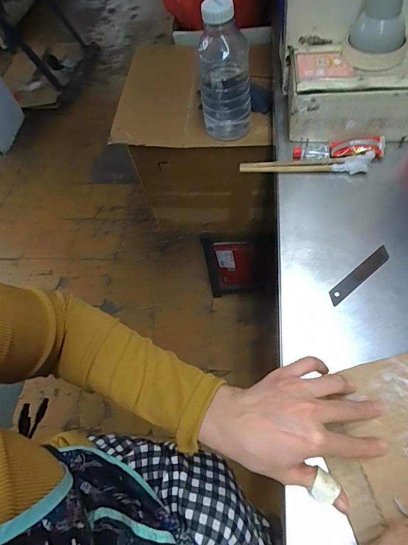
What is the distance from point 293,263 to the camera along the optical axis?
0.43m

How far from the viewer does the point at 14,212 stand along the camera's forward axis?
1726 millimetres

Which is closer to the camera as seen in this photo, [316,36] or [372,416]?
[372,416]

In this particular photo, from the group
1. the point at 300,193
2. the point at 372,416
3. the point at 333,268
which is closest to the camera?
the point at 372,416

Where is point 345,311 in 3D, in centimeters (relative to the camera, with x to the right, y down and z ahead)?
(16.0, 4.4, 39.6)

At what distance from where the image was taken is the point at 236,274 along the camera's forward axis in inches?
46.75

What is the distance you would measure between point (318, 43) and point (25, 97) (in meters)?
1.92

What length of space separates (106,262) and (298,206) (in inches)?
43.89

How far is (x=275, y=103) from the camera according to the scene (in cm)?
63.8

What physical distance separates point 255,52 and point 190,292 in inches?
32.10

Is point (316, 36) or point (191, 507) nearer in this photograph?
point (191, 507)

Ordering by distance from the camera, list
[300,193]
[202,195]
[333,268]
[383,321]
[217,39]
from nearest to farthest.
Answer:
[383,321], [333,268], [300,193], [217,39], [202,195]

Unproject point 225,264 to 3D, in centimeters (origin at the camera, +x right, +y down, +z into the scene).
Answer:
(7.1, -2.6, 114.3)

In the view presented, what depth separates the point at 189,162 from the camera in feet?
2.38

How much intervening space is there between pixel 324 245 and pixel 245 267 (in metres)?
0.71

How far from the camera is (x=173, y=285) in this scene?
1376 mm

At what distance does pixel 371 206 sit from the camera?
470 millimetres

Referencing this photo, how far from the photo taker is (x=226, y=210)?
0.86 meters

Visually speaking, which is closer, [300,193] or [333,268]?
[333,268]

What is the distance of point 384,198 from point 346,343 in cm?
22.4

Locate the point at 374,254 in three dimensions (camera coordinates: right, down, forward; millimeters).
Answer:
(210, -23, 428)

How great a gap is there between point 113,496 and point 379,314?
1.061 ft

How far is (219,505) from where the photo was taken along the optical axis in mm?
367
